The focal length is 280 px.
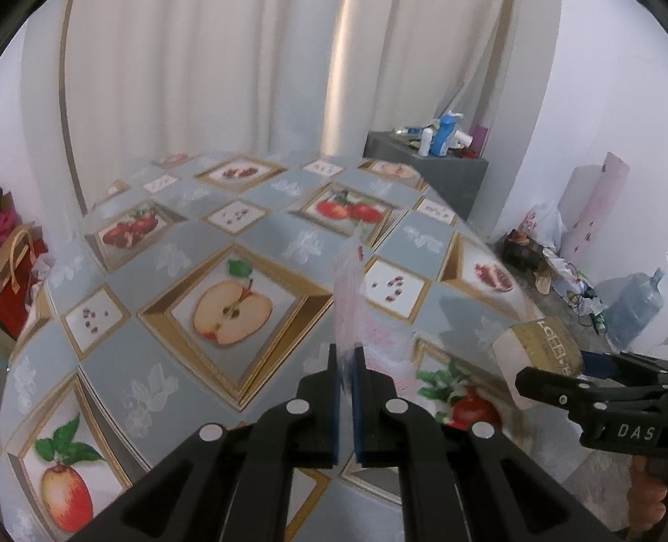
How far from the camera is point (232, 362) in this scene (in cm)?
18.2

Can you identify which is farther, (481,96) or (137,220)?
(481,96)

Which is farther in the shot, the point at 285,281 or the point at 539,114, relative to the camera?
the point at 539,114

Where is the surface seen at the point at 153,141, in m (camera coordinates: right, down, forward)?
(-0.750, -0.551, 0.873)

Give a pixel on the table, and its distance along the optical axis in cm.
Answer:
[130,340], 17.7 cm

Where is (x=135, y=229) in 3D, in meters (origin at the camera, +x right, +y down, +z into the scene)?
(-0.258, -0.058, 0.288)

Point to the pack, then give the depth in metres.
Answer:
(539, 349), 0.139 metres

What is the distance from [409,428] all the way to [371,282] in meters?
0.203

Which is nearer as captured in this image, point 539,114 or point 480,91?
point 539,114

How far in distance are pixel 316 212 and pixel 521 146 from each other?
1.238 m

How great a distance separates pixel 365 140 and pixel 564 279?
3.785 feet

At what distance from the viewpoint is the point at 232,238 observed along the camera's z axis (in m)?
0.291

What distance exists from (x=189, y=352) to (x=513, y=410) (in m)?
0.261

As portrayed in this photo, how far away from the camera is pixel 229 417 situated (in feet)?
0.495

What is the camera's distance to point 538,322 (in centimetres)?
15.5

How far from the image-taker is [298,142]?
104.4cm

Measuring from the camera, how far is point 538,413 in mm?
162

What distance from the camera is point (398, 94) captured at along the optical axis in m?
1.018

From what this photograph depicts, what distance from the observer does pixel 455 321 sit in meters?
0.235
